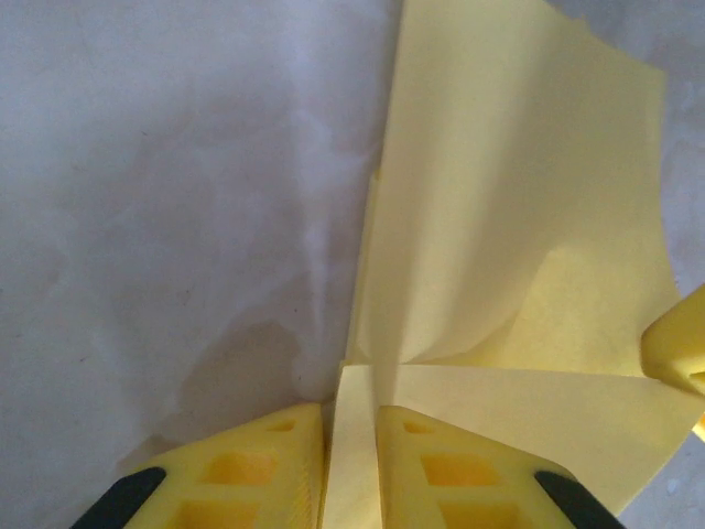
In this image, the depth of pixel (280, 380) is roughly 0.09 m.
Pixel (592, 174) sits 0.14 m from the camera.
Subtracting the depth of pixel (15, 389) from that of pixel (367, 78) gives 0.03 m.
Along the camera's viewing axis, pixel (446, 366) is 0.11 m out.
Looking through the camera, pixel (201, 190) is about 0.08 m away.
